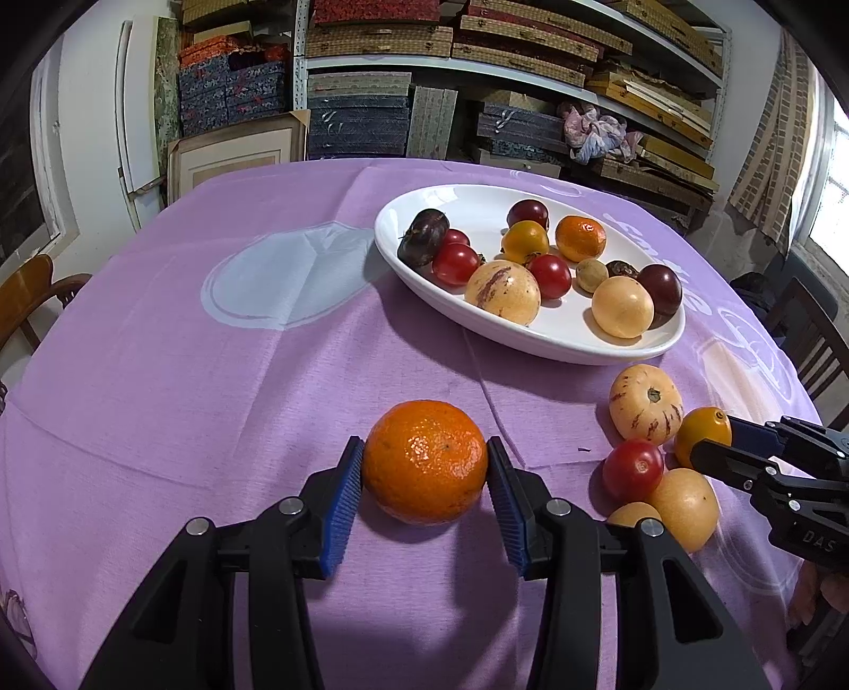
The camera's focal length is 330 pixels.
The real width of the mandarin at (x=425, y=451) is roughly 0.041 m.
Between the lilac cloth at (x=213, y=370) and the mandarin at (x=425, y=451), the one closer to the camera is the mandarin.
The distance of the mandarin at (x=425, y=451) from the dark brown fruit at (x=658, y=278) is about 0.213 m.
